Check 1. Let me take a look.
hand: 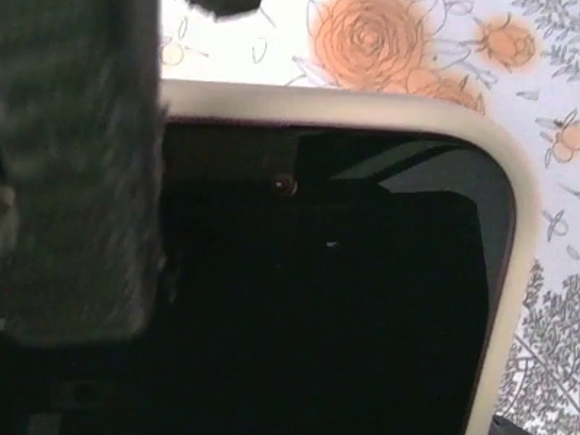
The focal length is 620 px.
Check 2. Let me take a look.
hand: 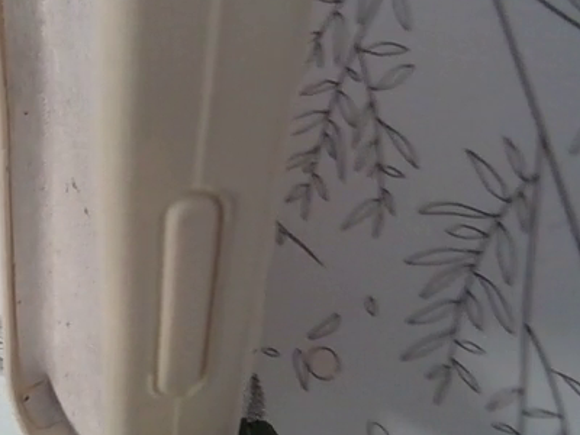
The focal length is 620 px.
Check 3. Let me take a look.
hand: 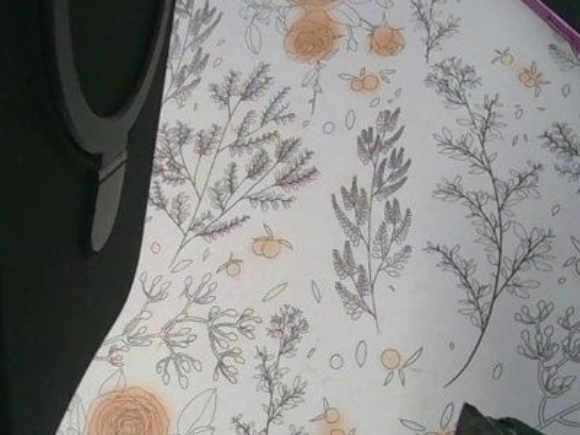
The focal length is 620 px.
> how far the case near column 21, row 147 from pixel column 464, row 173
~261 millimetres
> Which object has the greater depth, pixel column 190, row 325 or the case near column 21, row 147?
Pixel column 190, row 325
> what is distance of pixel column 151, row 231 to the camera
~309 millimetres
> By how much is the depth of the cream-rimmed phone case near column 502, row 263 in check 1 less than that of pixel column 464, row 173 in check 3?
226 millimetres
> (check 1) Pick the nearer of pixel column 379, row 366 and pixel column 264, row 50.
Pixel column 379, row 366
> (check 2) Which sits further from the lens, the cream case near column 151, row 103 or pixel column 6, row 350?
Pixel column 6, row 350
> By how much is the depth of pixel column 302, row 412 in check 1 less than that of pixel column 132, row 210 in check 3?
40 millimetres
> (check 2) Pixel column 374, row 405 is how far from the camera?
~107 millimetres
